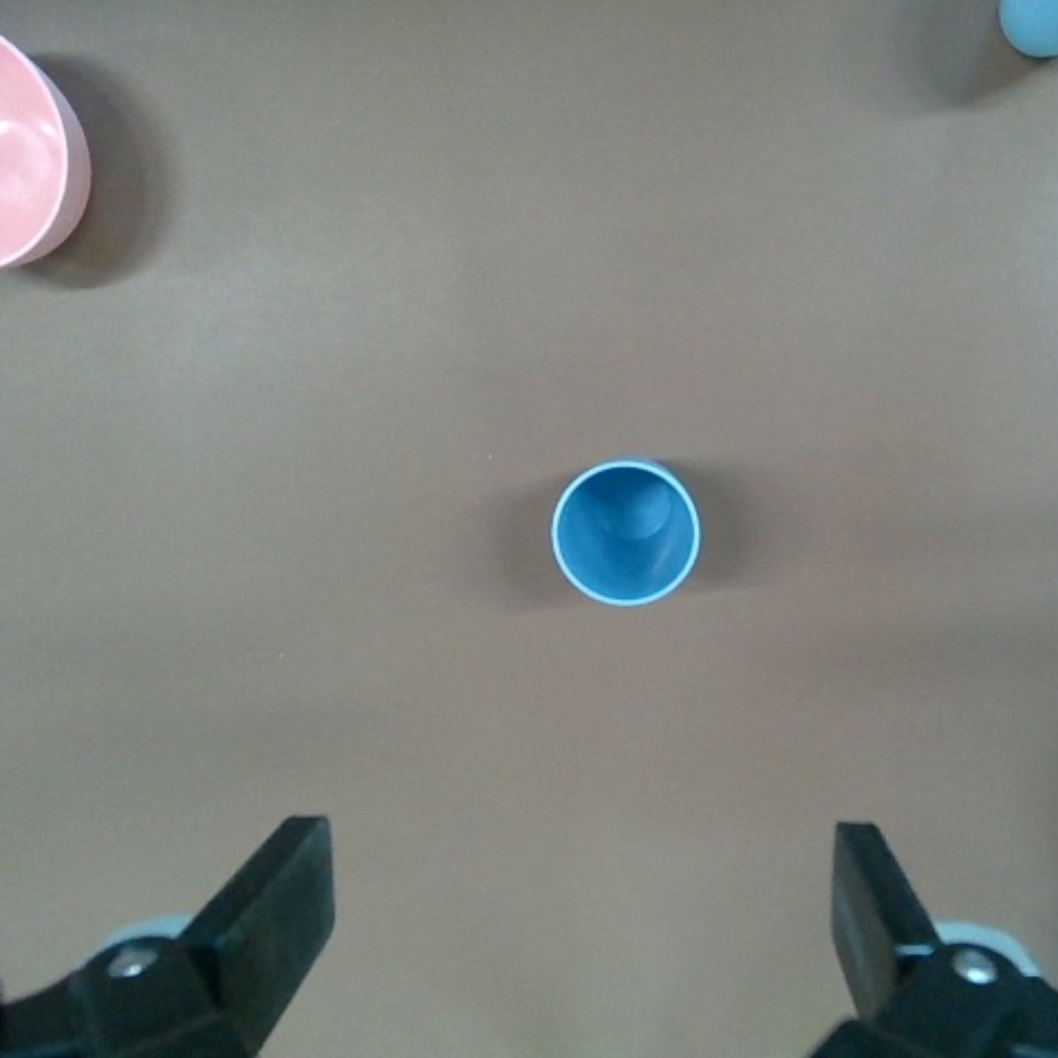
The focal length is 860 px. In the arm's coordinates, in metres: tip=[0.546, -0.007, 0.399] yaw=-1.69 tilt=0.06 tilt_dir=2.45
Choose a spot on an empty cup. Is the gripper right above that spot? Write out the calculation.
Empty cup: at (627, 532)
Spot straight below the gripper: (643, 523)
Offset right in the image ≈ -0.010 m
Offset up in the image ≈ -0.005 m
Image right, in the arm's axes = (cos(yaw), sin(yaw)) = (cos(-1.69), sin(-1.69)) = (-0.119, -0.993)
Image up, in the arm's axes = (-sin(yaw), cos(yaw)) = (0.993, -0.119)
Move = offset right × image right + offset up × image up = -0.010 × (-0.119, -0.993) + (-0.005) × (0.993, -0.119) = (-0.004, 0.011) m
Target = tip + move = (0.546, -0.007) + (-0.004, 0.011) = (0.542, 0.004) m
Length of the move = √((-0.004)² + 0.011²) = 0.012 m
Lined up (within 0.02 m)? 0.012 < 0.02, so yes
